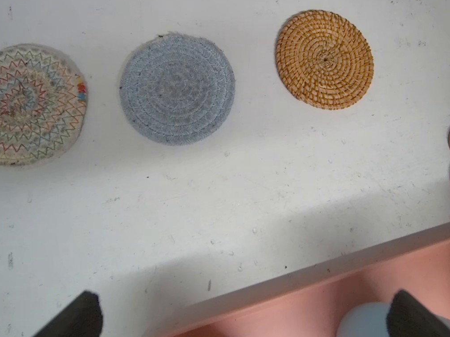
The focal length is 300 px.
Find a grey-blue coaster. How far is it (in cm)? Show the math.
Location: (177, 85)
Edges: (121, 79), (232, 100)
Size in pixels = sqrt((232 - 121)^2 + (100 - 79)^2) = 113 px
True size: about 10.6 cm
Distance from the camera = focal length * true size / size in pixels = 300 * 10.6 / 113 = 28.1 cm
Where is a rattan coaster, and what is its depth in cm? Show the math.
Location: (22, 92)
Edges: (20, 44), (20, 165)
Size in pixels = 165 - 44 = 121 px
True size: about 10.4 cm
Distance from the camera = focal length * true size / size in pixels = 300 * 10.4 / 121 = 25.8 cm
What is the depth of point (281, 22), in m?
0.325
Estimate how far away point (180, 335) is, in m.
0.232
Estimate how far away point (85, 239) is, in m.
0.248
